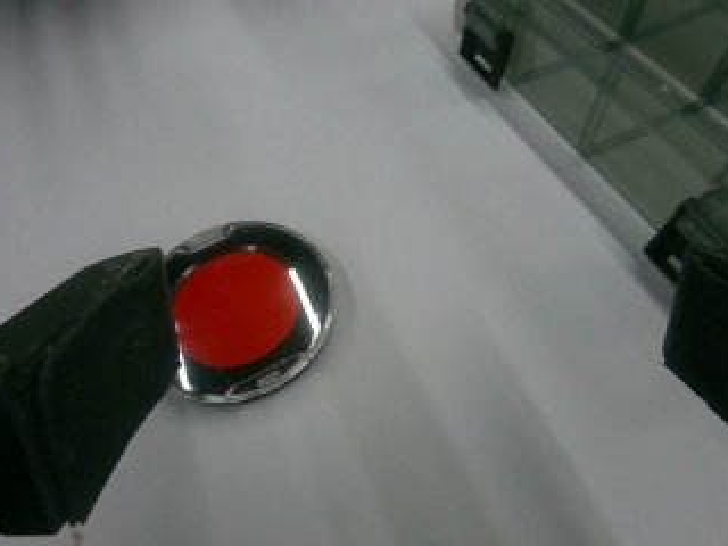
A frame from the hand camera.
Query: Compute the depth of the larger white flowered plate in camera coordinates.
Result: Larger white flowered plate not visible.
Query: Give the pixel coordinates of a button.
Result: [246, 308]
